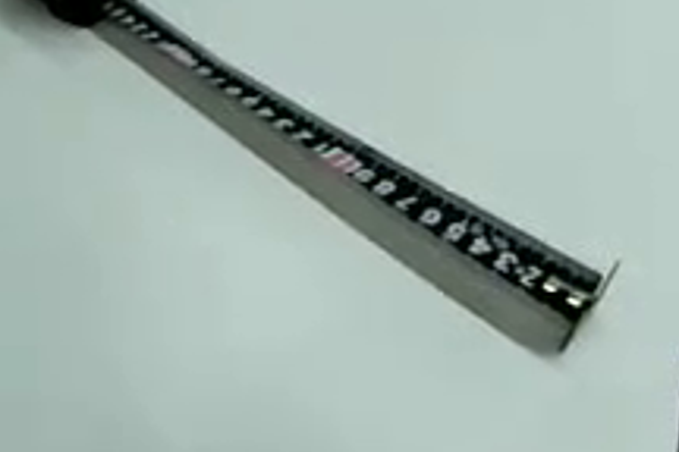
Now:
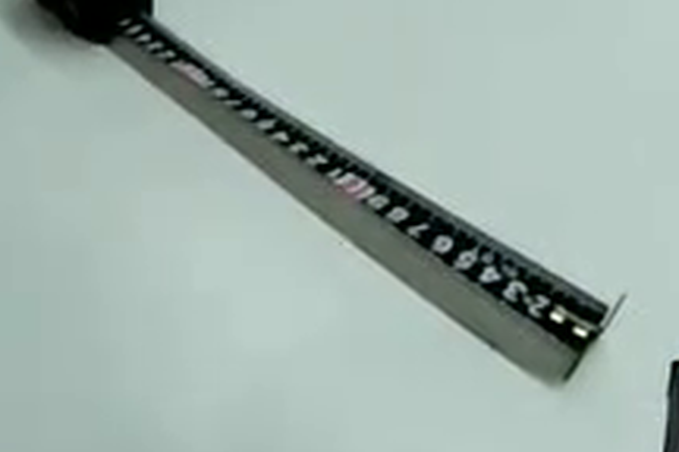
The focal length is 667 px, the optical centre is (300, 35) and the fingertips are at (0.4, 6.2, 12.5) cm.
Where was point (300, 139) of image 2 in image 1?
[285, 115]
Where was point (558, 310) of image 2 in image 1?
[551, 280]
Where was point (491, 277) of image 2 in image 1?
[482, 249]
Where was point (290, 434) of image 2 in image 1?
[281, 413]
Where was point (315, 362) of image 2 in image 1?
[305, 338]
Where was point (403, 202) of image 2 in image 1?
[391, 175]
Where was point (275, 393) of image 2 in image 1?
[264, 372]
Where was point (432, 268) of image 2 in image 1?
[422, 241]
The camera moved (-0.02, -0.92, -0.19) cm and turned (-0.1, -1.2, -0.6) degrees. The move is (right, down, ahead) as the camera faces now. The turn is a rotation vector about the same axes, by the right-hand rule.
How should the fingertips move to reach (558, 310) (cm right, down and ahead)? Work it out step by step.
Match in image 1: (551, 280)
Lens distortion: too large to triangulate
Depth ≈ 18.4 cm
Right of the camera ≈ 8.0 cm
Down from the camera ≈ 8.6 cm
Offset = (right, down, depth) − fingertips = (8.0, 8.6, 18.4) − (0.4, 6.2, 12.5) = (7.6, 2.4, 5.9) cm
If I closed now, would that point be between the fingertips? no
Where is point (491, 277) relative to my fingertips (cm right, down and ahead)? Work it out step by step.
Match in image 1: (482, 249)
Lens distortion: too large to triangulate
Depth ≈ 19.9 cm
Right of the camera ≈ 6.2 cm
Down from the camera ≈ 7.8 cm
Offset = (right, down, depth) − fingertips = (6.2, 7.8, 19.9) − (0.4, 6.2, 12.5) = (5.8, 1.6, 7.4) cm
If I closed now, would that point be between the fingertips? no
